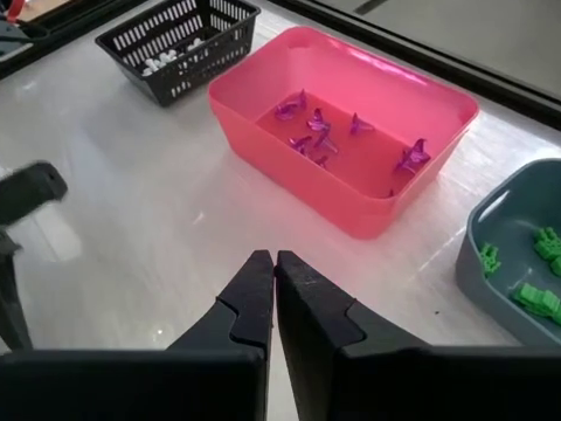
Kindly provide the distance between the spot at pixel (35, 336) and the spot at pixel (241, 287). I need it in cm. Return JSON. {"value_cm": 27.0}
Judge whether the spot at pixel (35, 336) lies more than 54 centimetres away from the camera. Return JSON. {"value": false}
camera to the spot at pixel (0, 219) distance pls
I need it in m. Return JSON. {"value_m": 0.204}
